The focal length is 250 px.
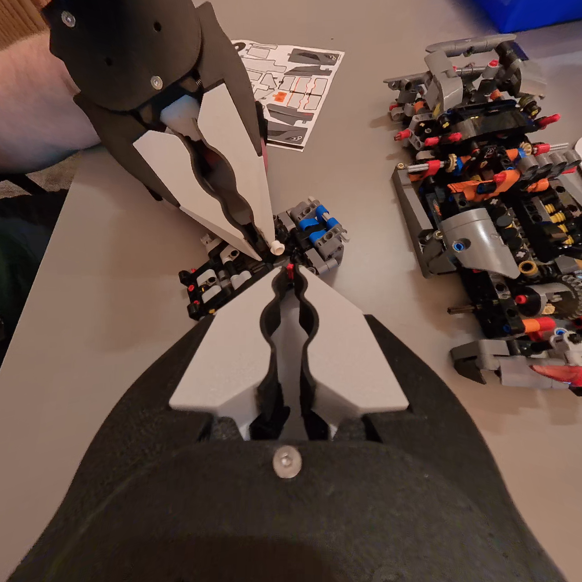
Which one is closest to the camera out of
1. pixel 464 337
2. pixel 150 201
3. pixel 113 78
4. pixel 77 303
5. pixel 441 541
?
pixel 441 541

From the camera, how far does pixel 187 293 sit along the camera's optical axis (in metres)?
0.194

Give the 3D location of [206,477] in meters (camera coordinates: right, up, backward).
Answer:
(-0.016, -0.035, -0.047)

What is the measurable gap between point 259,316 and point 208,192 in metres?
0.105

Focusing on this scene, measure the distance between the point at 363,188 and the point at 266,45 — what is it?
9.72 inches

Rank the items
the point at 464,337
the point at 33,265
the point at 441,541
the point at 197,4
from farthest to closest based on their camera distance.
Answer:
1. the point at 197,4
2. the point at 33,265
3. the point at 464,337
4. the point at 441,541

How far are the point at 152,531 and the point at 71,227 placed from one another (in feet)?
0.905

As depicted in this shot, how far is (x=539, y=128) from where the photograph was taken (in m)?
0.177

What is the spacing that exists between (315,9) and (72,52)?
0.350 m

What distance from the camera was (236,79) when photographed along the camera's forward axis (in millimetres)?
137

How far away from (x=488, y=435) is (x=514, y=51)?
0.884 feet

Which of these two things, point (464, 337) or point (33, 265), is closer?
point (464, 337)

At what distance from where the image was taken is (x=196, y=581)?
0.119 ft

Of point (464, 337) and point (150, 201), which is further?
point (150, 201)

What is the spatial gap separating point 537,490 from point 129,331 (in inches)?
10.83

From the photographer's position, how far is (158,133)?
0.143 metres

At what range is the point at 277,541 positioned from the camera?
40mm

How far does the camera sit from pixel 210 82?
13.6cm

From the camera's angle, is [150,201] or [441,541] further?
[150,201]

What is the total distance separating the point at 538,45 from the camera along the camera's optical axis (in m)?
0.266

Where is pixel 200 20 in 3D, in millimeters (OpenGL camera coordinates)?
(-47, 140, -127)

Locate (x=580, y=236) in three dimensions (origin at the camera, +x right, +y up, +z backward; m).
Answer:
(0.176, 0.034, -0.151)

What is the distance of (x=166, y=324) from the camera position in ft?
0.611
